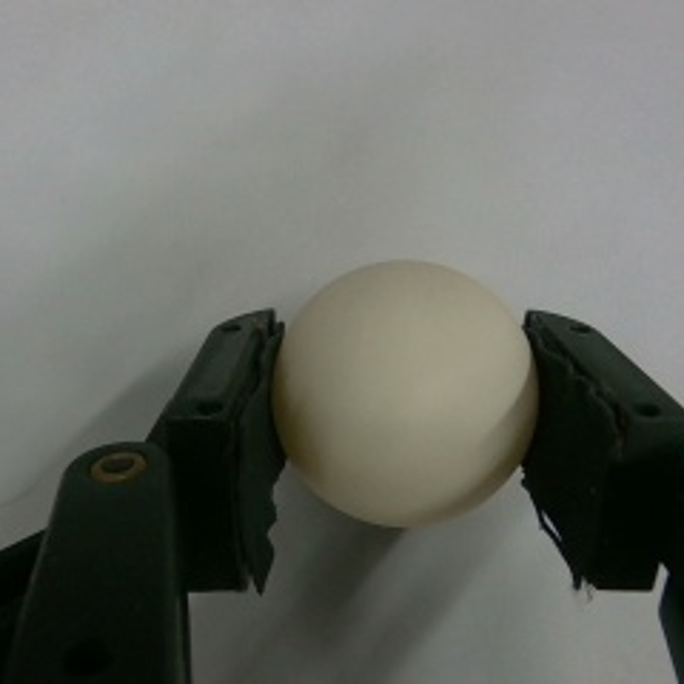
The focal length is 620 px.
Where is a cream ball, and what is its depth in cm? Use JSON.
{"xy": [403, 394], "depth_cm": 6.9}
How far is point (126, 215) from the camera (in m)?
0.132
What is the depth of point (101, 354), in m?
0.122
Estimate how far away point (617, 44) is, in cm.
15.6
